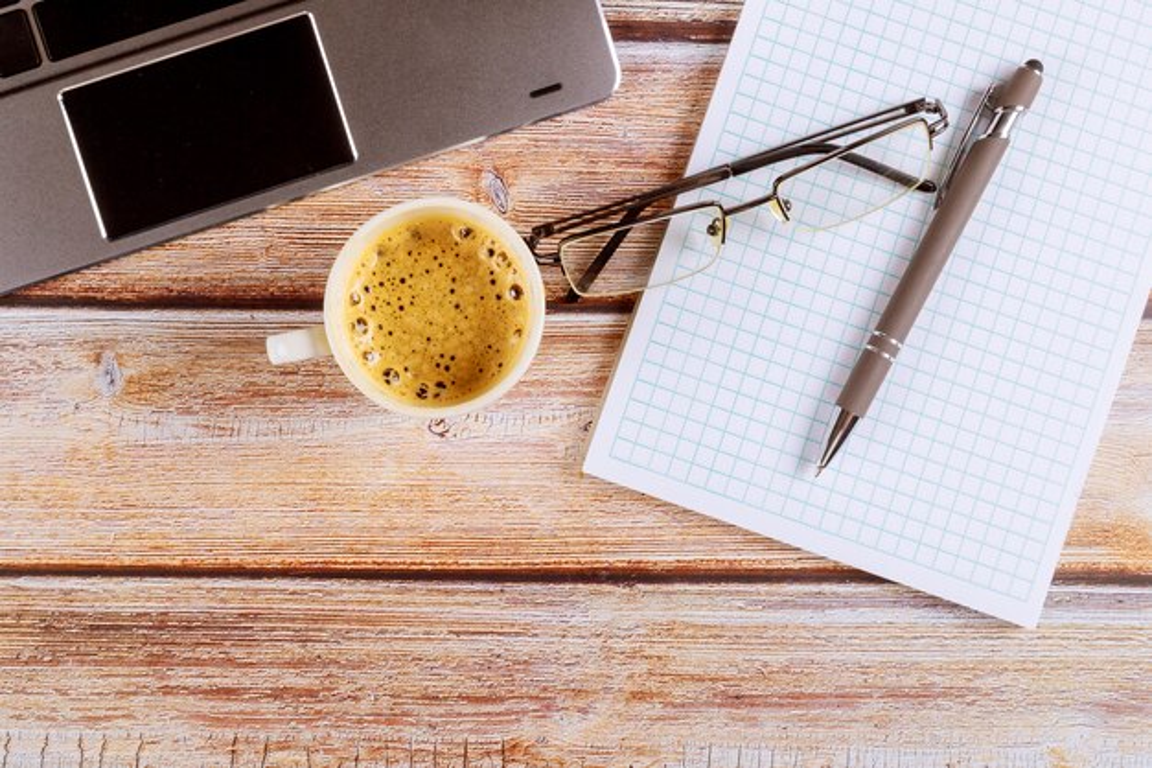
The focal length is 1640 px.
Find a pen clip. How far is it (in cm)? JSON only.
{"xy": [965, 142], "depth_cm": 50.1}
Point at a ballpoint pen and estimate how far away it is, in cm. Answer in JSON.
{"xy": [935, 247], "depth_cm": 49.3}
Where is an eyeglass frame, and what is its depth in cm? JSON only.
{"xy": [731, 172], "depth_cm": 49.4}
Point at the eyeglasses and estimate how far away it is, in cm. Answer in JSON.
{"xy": [794, 196], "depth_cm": 50.3}
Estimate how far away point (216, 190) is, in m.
0.481
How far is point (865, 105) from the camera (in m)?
0.504
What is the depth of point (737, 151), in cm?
50.2
